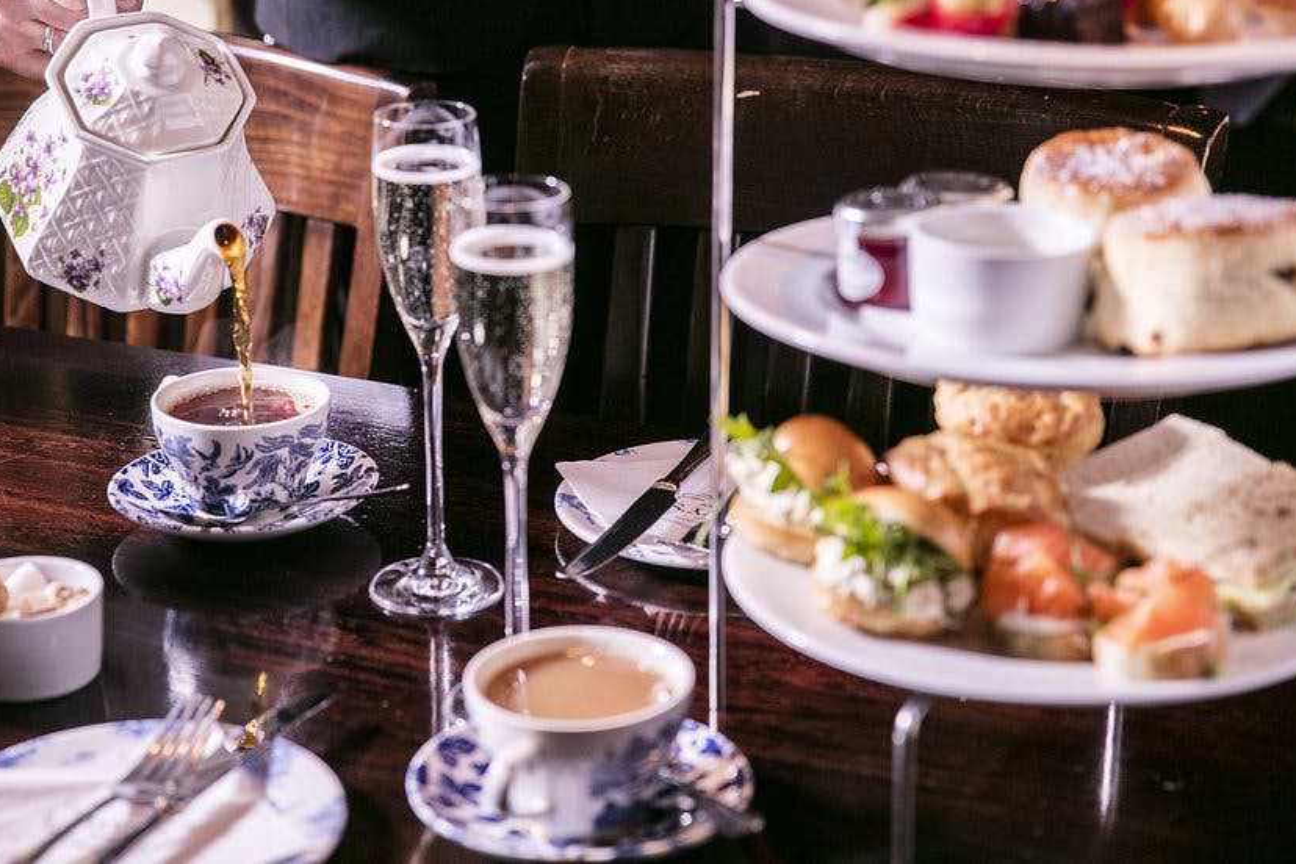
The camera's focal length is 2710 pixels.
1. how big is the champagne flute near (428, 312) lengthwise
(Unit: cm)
That's around 23.6 centimeters.
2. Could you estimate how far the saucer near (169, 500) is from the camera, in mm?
1338 millimeters, roughly.
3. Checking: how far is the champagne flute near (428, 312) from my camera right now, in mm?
The champagne flute near (428, 312) sits about 1261 millimeters away.
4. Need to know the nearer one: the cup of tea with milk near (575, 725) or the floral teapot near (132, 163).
The cup of tea with milk, it seems.
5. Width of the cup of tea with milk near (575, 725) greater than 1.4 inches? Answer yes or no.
Yes
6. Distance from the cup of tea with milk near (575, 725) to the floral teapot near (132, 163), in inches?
Looks like 15.8 inches.
